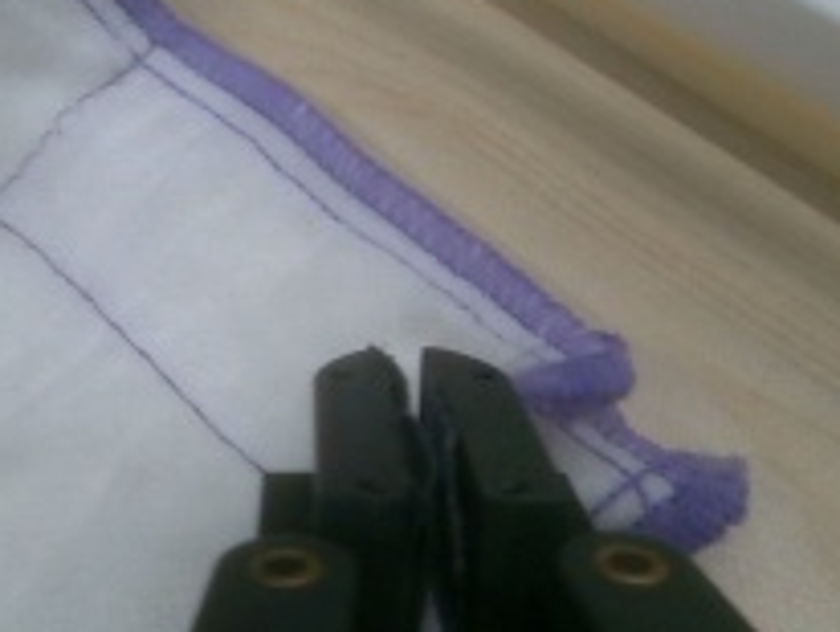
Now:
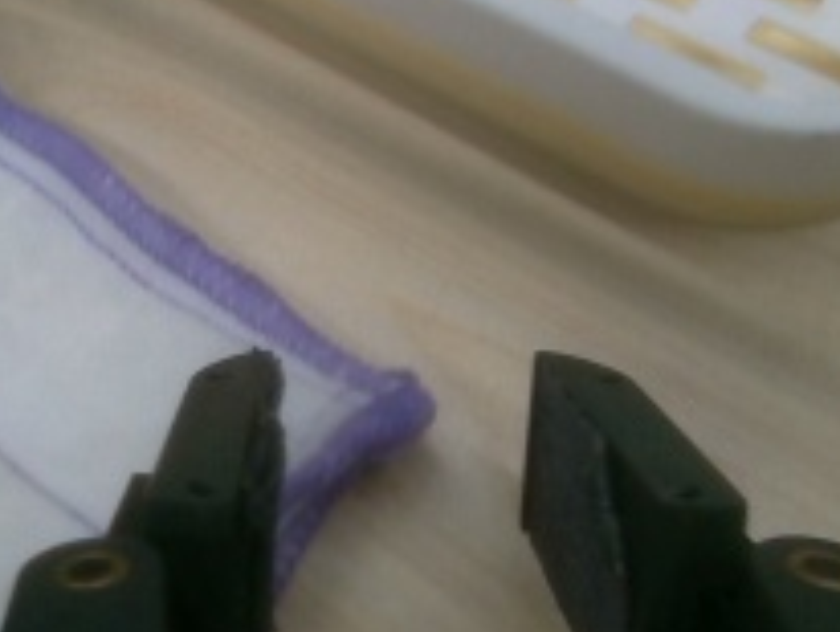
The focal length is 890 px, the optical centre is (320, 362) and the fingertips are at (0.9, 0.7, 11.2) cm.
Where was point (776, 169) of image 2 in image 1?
out of view
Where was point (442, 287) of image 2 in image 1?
[769, 361]
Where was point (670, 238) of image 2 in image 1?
out of view
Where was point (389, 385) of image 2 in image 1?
[700, 469]
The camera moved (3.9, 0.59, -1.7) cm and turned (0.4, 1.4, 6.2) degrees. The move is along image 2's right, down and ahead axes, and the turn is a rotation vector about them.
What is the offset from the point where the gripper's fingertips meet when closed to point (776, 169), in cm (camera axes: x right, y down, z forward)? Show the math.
In image 1: out of view, so can't triangulate
Depth ≈ 12.0 cm
Right of the camera = (x − centre x) × depth / focal length = (776 − 320) × 12.0 / 890 = 6.1 cm
Down from the camera = (y − centre y) × depth / focal length = (169 − 362) × 12.0 / 890 = -2.6 cm
From the fingertips = (right, down, depth) − fingertips = (6.1, -2.6, 12.0) − (0.9, 0.7, 11.2) = (5.2, -3.3, 0.8) cm
If I closed now, would that point be between the fingertips? no
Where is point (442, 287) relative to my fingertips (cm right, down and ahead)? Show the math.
In image 1: (769, 361)
Lens distortion: small
Corrected for the turn = (769, 361) rotated by (-0.4, -1.4, -6.2) degrees = (740, 320)
Parallax in x = 740 − 442 = 298 px
Pixels from centre = 740 − 320 = 420 px
Depth = (focal length × move right − pixels from centre × move ahead) / parallax = (890 × 3.9 − 420 × (-1.7)) / 298 = (3471 − (-714)) / 298 = 4185 / 298 = 14.0 cm
Right of the camera = (x − centre x) × depth / focal length = (442 − 320) × 14.0 / 890 = 1.9 cm
Down from the camera = (y − centre y) × depth / focal length = (287 − 362) × 14.0 / 890 = -1.2 cm
From the fingertips = (right, down, depth) − fingertips = (1.9, -1.2, 14.0) − (0.9, 0.7, 11.2) = (1.0, -1.9, 2.8) cm
If I closed now, would that point be between the fingertips? no
